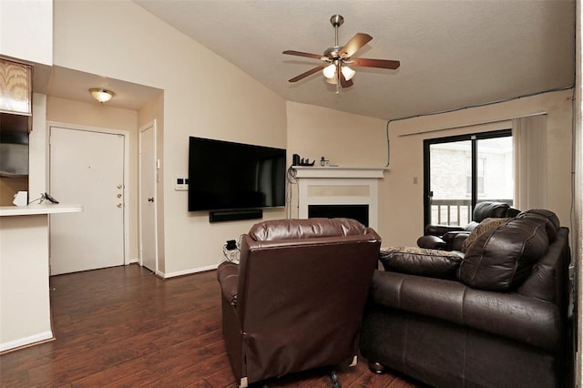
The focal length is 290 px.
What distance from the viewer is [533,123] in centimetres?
398

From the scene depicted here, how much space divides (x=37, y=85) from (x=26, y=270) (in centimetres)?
157

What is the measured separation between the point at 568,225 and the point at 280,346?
4.40 meters

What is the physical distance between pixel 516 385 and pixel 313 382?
1.00 metres

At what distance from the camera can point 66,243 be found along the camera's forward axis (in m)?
3.89

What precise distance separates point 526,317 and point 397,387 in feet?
2.64

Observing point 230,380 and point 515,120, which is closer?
point 230,380

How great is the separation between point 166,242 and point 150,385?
2205 mm

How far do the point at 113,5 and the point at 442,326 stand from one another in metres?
4.30

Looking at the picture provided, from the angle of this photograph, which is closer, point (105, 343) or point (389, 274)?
point (389, 274)

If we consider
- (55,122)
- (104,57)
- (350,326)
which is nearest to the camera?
(350,326)

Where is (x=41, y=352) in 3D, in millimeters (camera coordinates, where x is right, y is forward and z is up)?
(-1745, 2020, -1103)

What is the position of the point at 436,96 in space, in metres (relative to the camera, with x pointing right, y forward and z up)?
(2.21, 4.39, 1.49)

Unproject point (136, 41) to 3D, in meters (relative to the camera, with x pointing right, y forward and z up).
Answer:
(-1.83, 3.41, 1.80)

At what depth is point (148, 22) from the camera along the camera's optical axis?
3.49 metres

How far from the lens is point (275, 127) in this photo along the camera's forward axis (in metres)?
4.91

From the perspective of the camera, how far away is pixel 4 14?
187 cm

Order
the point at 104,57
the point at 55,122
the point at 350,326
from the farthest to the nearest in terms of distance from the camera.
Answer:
the point at 55,122 → the point at 104,57 → the point at 350,326

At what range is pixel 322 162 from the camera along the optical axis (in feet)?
17.0

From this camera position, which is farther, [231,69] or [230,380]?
[231,69]

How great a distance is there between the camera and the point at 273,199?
472cm

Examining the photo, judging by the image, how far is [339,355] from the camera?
1650 millimetres

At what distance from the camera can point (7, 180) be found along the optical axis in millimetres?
3021
